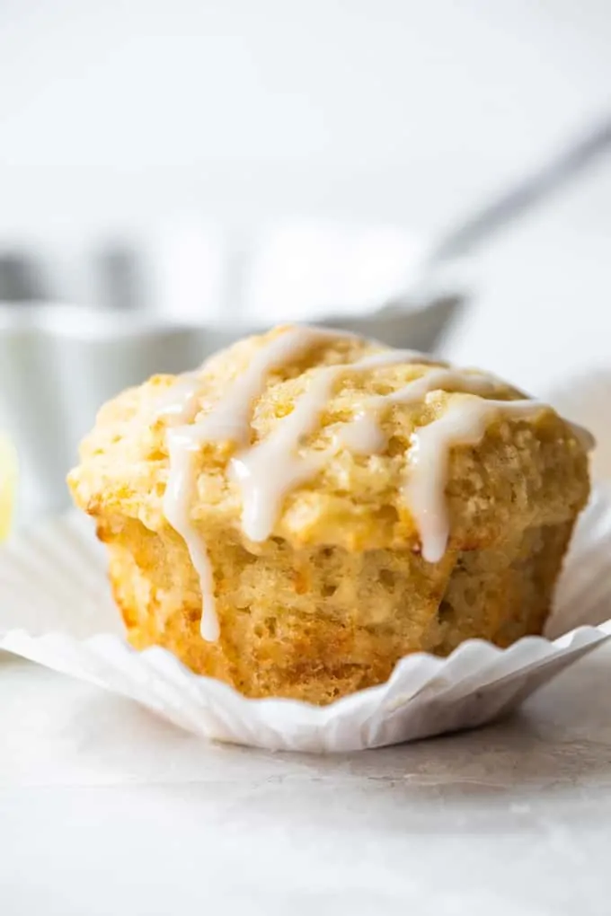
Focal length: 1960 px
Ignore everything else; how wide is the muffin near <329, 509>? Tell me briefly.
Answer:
70 millimetres
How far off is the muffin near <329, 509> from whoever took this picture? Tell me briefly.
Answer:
Depth: 259 millimetres.
